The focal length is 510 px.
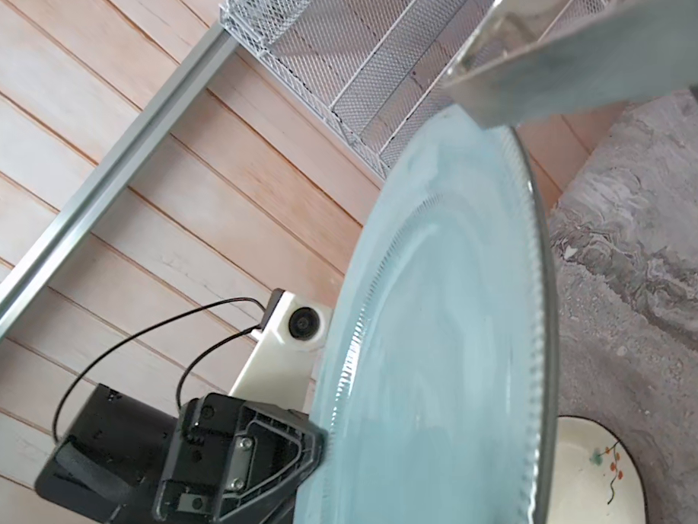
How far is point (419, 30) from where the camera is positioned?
23.74 inches

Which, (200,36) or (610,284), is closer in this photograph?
(610,284)

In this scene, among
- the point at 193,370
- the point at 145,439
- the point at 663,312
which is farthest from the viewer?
the point at 193,370

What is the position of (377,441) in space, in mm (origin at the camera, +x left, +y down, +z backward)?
(-14, 72, -218)

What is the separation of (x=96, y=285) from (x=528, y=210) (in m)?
0.661

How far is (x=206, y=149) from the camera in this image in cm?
68.0

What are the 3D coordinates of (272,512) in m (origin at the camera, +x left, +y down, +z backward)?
(0.040, 0.132, -0.299)

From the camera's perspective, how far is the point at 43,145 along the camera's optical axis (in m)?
0.659

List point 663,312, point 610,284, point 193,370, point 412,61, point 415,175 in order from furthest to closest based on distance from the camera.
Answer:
1. point 193,370
2. point 412,61
3. point 610,284
4. point 663,312
5. point 415,175

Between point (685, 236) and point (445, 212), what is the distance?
399 mm

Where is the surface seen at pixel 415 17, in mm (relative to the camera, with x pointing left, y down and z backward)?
(-82, -260, -599)

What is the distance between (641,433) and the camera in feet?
1.203

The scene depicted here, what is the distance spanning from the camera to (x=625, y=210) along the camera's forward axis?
55.0 centimetres

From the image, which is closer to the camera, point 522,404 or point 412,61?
point 522,404

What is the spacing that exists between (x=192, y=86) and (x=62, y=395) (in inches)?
14.82

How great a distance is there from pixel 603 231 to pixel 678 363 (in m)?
0.221

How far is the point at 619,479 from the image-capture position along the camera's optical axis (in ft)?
1.142

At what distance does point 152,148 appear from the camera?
2.121 feet

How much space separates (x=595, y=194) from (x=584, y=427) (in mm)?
331

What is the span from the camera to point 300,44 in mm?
610

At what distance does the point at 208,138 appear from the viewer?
2.226 feet

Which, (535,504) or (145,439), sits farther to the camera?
(145,439)

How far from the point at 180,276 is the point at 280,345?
0.396 metres
